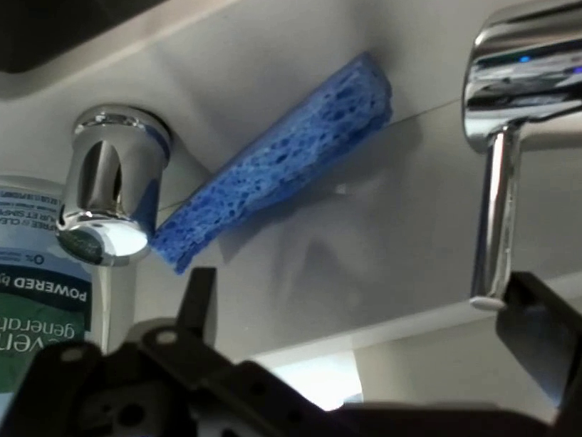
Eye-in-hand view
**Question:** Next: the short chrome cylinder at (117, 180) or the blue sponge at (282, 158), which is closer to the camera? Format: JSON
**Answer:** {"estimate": "blue sponge"}

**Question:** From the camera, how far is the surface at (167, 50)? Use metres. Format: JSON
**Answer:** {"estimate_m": 0.215}

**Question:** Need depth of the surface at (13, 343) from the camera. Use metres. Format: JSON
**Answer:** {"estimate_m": 0.211}

